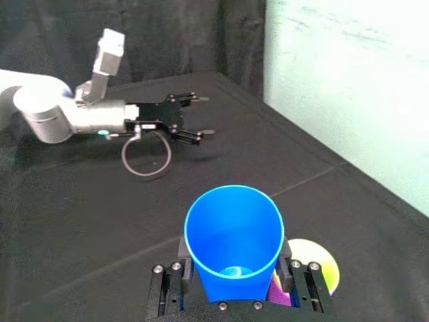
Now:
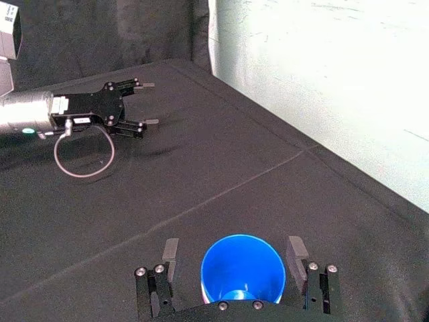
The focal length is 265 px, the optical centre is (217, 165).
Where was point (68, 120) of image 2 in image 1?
[137, 125]
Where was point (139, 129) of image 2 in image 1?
[198, 138]
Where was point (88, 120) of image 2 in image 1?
[153, 126]
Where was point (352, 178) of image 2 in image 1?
[377, 194]
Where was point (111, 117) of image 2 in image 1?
[174, 126]
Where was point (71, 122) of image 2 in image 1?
[139, 127]
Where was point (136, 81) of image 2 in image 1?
[193, 95]
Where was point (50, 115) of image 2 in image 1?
[124, 120]
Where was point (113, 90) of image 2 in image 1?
[175, 102]
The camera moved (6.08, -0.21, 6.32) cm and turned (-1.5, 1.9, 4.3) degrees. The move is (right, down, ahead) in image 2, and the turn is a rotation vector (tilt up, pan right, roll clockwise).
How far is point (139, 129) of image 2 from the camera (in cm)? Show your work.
Same point in image 1: (198, 138)
Lens distortion: small
Corrected for the turn = (198, 138) rotated by (1.5, -1.9, -4.3) degrees = (187, 133)
Shift in x = 187 − 139 = 48 px
Pixels from centre = 187 − 217 = -30 px
Depth = (focal length × move right − pixels from centre × move ahead) / shift = (265 × 6.08 − (-30) × 6.32) / 48 = (1611.2 − (-189.6)) / 48 = 1800.8 / 48 = 37.5 cm
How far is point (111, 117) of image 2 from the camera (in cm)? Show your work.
Same point in image 1: (174, 126)
Lens distortion: small
Corrected for the turn = (174, 126) rotated by (1.5, -1.9, -4.3) degrees = (162, 122)
Shift in x = 162 − 111 = 51 px
Pixels from centre = 162 − 217 = -55 px
Depth = (focal length × move right − pixels from centre × move ahead) / shift = (265 × 6.08 − (-55) × 6.32) / 51 = (1611.2 − (-347.6)) / 51 = 1958.8 / 51 = 38.4 cm
